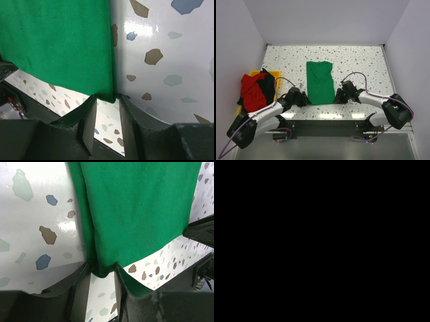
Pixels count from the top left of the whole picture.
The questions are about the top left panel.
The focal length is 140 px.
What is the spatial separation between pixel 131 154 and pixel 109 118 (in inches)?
4.49

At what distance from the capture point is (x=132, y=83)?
0.438 feet

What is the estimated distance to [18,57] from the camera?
21.9 cm

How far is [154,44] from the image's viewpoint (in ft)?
0.335

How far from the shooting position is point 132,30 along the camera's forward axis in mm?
107

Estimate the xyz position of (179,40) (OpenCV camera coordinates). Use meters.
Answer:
(0.050, -0.027, 0.091)

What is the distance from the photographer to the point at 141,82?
0.416ft

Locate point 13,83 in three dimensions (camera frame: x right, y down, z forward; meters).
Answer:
(-0.250, 0.009, 0.359)

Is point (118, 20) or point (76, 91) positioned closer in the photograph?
point (118, 20)

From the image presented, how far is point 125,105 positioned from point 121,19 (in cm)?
6.9

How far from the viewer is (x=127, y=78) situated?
0.133 m

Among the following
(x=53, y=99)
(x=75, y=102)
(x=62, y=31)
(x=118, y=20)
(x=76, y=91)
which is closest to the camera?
(x=118, y=20)

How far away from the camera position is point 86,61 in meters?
0.140

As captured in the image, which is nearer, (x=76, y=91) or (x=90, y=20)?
(x=90, y=20)

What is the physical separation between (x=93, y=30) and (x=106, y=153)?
0.711 feet

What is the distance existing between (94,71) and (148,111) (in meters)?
0.071

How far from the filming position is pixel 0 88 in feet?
1.278
